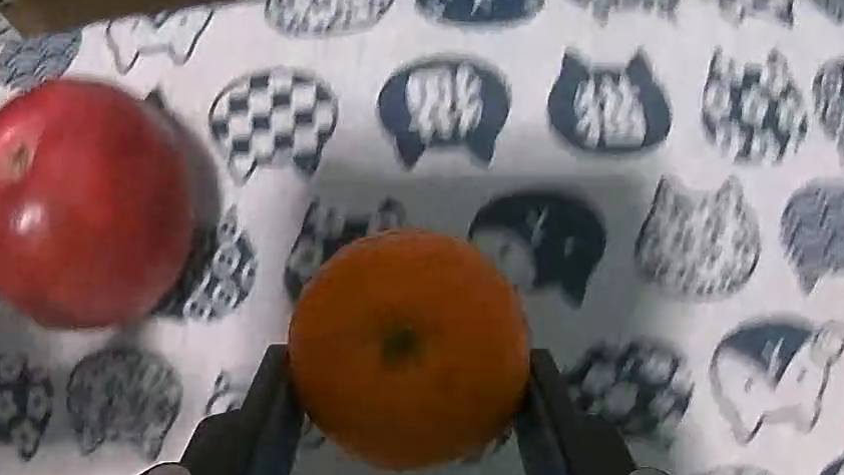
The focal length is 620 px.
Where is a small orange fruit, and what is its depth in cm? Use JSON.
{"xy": [407, 339], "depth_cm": 9.6}
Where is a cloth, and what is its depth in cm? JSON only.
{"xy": [780, 234], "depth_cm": 17.2}
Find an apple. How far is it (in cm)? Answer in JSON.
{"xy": [72, 180], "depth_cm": 13.4}
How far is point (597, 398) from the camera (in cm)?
16.9
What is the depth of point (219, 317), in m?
0.184
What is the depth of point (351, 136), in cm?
18.6
